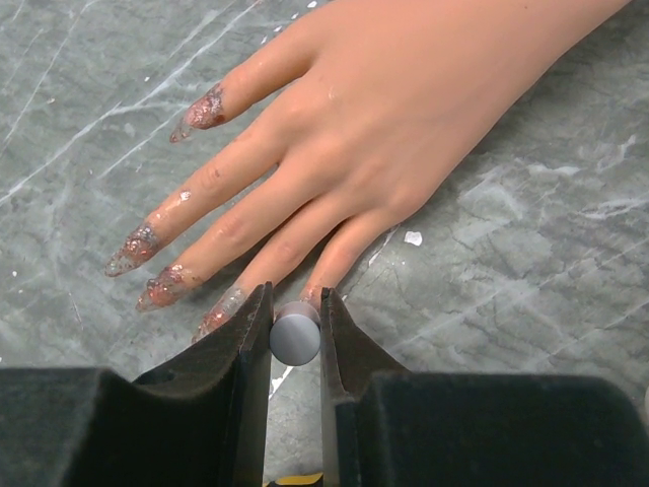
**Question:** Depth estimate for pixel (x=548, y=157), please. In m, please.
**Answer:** 0.179 metres

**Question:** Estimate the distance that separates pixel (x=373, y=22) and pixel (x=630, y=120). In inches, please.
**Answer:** 4.3 inches

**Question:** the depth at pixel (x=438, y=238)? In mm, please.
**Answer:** 183 millimetres

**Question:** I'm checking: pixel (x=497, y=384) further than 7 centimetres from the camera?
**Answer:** no

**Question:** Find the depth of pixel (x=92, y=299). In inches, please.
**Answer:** 8.5 inches

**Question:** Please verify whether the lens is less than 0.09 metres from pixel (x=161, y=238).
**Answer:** no

